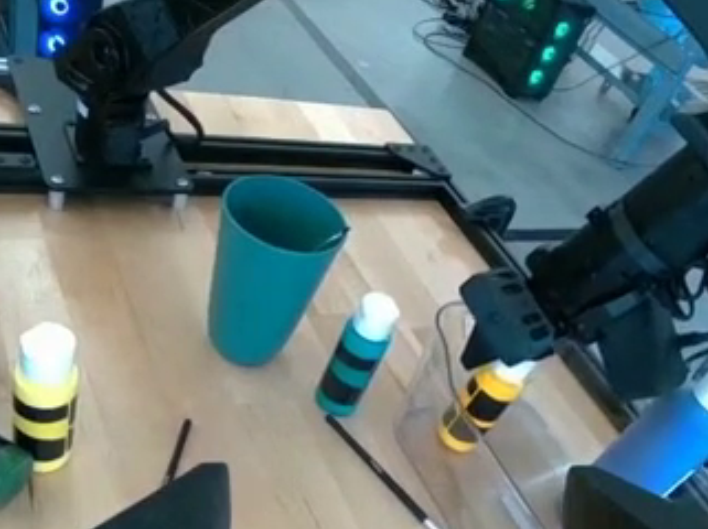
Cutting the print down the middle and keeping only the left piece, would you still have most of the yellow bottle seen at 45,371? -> yes
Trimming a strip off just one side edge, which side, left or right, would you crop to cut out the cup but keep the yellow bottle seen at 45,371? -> right
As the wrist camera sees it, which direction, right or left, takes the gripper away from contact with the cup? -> right
